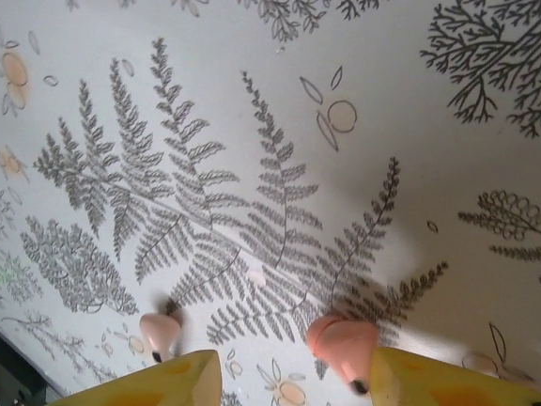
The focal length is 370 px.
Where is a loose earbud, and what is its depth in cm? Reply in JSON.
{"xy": [340, 343], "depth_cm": 10.2}
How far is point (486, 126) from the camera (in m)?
0.07
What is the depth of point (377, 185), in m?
0.09
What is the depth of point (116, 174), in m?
0.13
